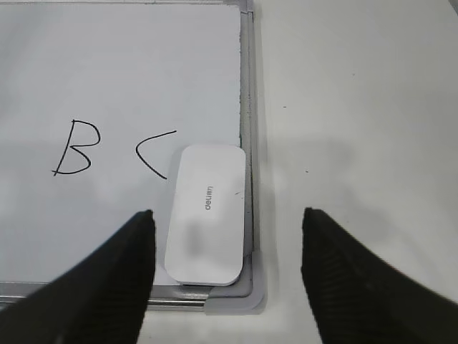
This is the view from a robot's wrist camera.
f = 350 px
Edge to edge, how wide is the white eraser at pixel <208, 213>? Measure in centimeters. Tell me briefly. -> For the white eraser at pixel <208, 213>, the width is 6.2 centimeters.
